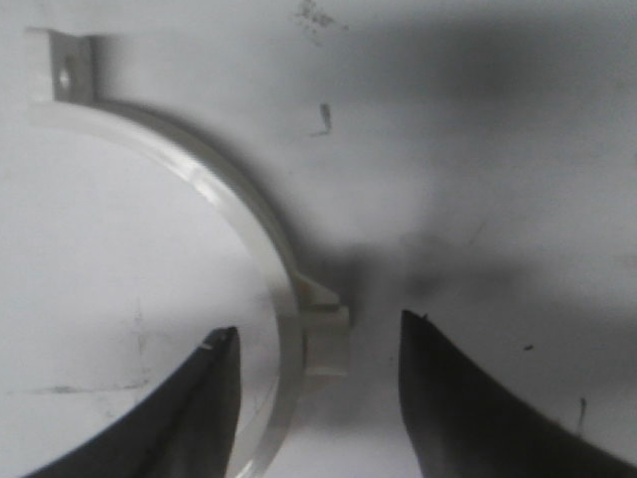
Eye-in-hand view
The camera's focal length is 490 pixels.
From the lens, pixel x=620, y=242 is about 14.1 centimeters away.
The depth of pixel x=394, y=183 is 13.7 centimeters.
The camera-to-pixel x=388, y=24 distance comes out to 12.8 centimeters.
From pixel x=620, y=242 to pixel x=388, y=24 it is 8.8 centimeters.
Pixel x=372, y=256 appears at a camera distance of 14.2 centimeters.
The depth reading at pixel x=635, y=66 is 13.1 centimeters.
